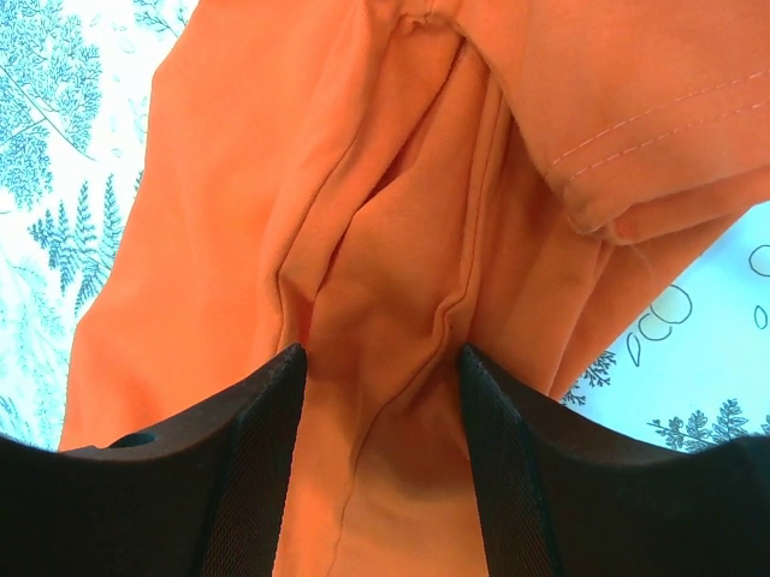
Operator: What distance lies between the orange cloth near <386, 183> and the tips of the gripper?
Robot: about 5.3 centimeters
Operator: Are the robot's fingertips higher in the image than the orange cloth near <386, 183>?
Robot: no
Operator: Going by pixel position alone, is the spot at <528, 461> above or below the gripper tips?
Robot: below
